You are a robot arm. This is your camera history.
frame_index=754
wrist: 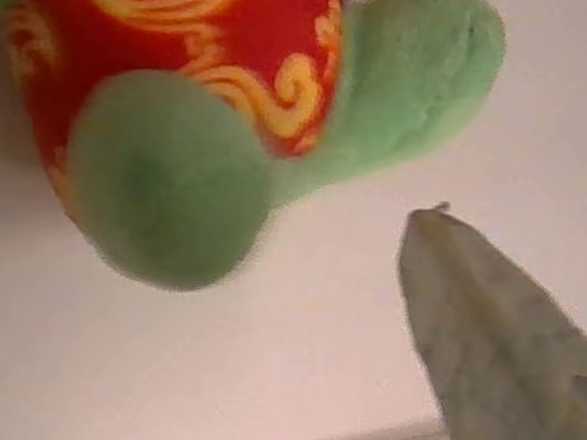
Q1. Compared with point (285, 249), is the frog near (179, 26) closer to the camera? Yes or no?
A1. yes

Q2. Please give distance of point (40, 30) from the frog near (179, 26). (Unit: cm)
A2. about 3.2 cm

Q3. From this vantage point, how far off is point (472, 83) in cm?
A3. about 20.8 cm

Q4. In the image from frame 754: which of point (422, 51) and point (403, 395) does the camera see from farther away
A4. point (403, 395)

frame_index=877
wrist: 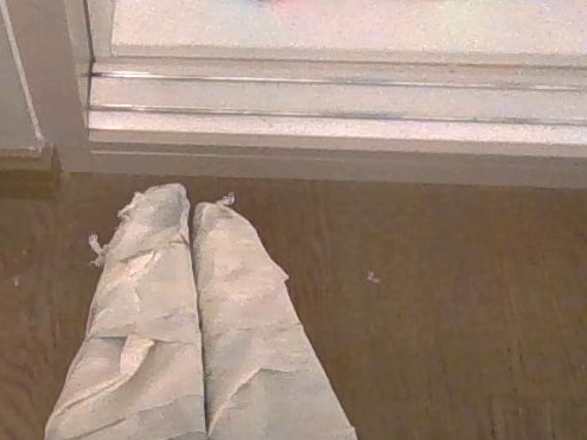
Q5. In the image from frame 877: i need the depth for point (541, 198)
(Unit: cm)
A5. about 90.5 cm

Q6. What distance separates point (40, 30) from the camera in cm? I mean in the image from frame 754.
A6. about 16.7 cm

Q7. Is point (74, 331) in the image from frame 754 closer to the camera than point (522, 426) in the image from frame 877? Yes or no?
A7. yes

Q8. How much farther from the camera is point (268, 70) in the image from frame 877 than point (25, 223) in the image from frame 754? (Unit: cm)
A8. 63.6 cm

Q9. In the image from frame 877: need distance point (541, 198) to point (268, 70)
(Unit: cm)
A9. about 32.3 cm

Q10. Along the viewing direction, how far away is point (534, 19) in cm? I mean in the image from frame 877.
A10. about 90.7 cm

